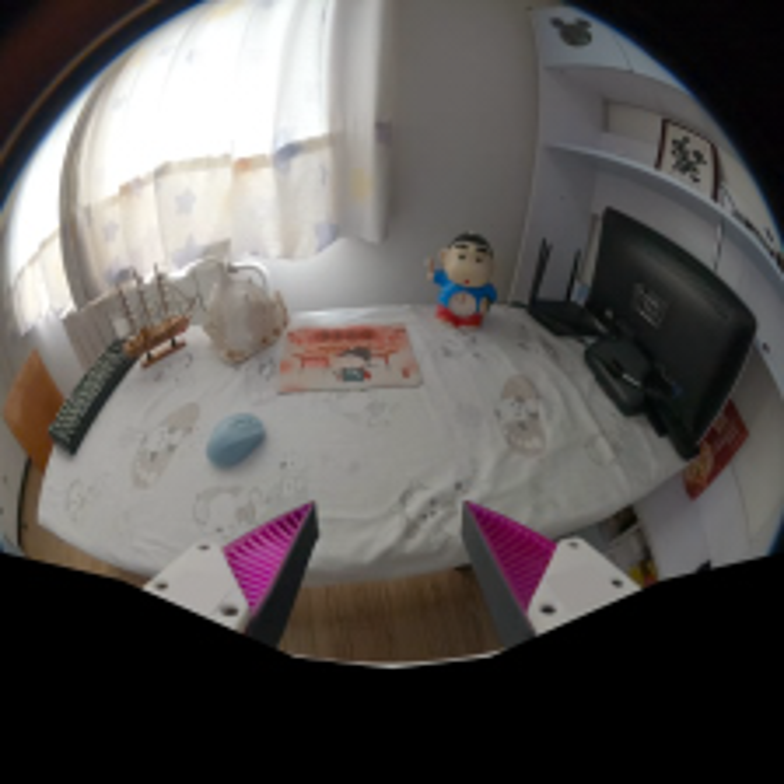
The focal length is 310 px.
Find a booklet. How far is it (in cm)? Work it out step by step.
Pixel: (348, 355)
Endpoints: (280, 361), (416, 353)
Apparent span = sqrt((416 - 280)**2 + (361 - 353)**2) = 136 px
Actual span ~ 27.1 cm
Distance = focal length * actual span / apparent span = 310 * 27.1 / 136 = 61.8 cm
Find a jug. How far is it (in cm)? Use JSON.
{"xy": [232, 309], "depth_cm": 51.3}
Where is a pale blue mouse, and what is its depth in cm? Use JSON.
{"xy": [239, 442], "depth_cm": 39.6}
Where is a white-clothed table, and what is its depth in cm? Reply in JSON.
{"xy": [386, 456], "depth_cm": 43.4}
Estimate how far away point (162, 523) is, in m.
0.30
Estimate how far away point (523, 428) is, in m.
0.49
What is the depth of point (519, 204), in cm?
77.0
